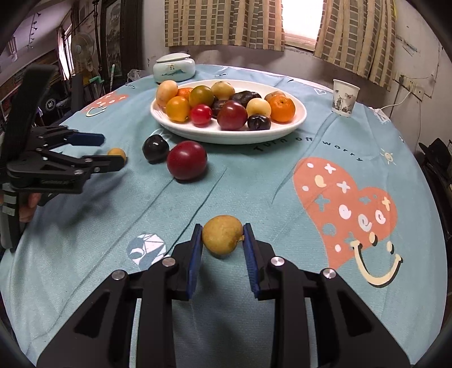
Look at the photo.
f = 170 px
Someone directly behind the camera, looking where it looks, wants to face the dark plum at (155, 149). Should they turn right or left?
Answer: left
Pushing a blind up over this picture from the bottom, which disappears first: the pale lidded ceramic jar or the red plum at (186, 164)?
Answer: the red plum
Measured horizontally, which is nearer the left border of the photo: the dark plum at (155, 149) or the paper cup?
Answer: the dark plum
In a top-to-bottom list of what's in the photo, would the dark plum at (155, 149) be placed after the pale lidded ceramic jar?
Answer: yes
Which would survive longer if the image were gradually cropped from the left: the pale lidded ceramic jar or the paper cup?
Answer: the paper cup
Considering only the paper cup and the red plum at (186, 164), is the red plum at (186, 164) in the background or the foreground?
Answer: the foreground
